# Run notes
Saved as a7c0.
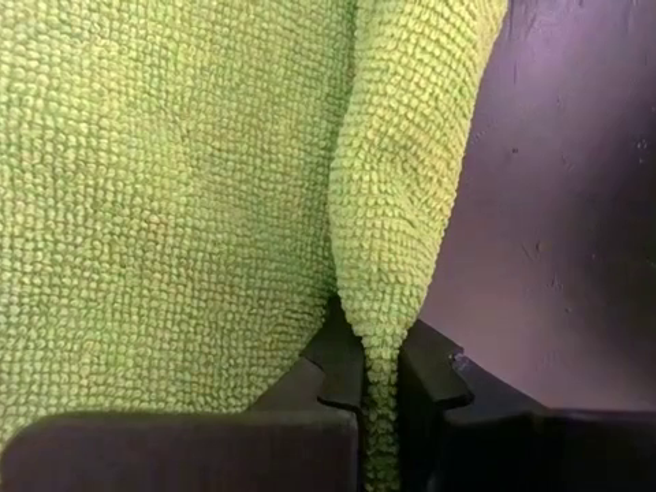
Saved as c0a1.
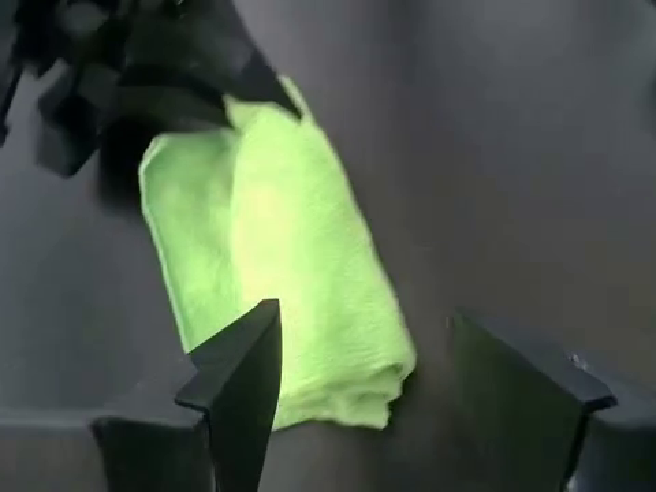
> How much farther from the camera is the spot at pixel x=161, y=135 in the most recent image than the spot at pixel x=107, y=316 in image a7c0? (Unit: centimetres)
13.2 cm
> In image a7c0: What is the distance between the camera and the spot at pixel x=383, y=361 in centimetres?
approx. 8.2 cm
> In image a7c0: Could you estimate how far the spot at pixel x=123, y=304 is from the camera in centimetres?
approx. 8.8 cm
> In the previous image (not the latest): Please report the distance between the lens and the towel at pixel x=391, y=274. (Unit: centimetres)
approx. 8.8 cm
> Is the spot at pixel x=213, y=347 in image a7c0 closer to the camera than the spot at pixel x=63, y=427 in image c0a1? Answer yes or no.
no
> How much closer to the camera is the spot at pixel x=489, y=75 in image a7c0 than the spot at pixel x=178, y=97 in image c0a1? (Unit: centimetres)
7.7 cm
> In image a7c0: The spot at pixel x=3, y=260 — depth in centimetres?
approx. 7.9 cm
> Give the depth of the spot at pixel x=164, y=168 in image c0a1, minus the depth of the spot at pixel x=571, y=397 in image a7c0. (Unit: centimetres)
5.8 cm
